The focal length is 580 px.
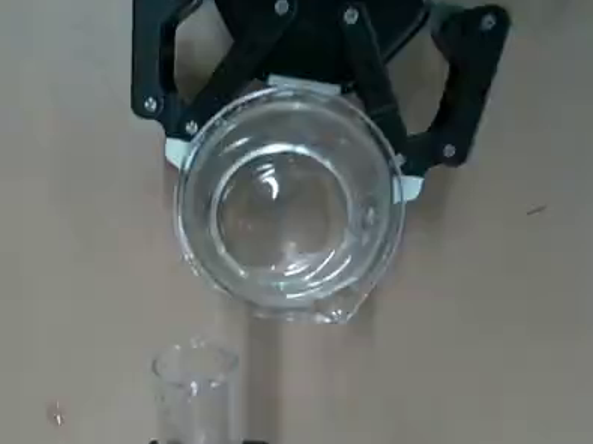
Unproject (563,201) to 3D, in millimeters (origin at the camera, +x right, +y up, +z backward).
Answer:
(135, 9, -313)

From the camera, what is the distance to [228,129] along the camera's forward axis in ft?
0.709

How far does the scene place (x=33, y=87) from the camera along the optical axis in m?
0.284

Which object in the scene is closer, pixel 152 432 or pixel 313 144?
pixel 313 144

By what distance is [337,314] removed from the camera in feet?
0.931

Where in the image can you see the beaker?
(287, 216)

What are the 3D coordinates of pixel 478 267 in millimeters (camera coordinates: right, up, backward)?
(92, -24, -307)

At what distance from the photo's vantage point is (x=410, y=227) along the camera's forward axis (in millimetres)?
303

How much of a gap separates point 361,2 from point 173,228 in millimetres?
136

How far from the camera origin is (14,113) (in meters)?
0.282

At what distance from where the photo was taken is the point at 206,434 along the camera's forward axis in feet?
0.392

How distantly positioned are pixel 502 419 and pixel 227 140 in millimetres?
208

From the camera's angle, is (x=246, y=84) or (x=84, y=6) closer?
(x=246, y=84)

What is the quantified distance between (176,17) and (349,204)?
0.324 feet

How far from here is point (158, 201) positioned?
0.948 ft

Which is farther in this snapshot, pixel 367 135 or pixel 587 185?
pixel 587 185

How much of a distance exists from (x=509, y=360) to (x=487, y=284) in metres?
0.042

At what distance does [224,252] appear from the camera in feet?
0.705
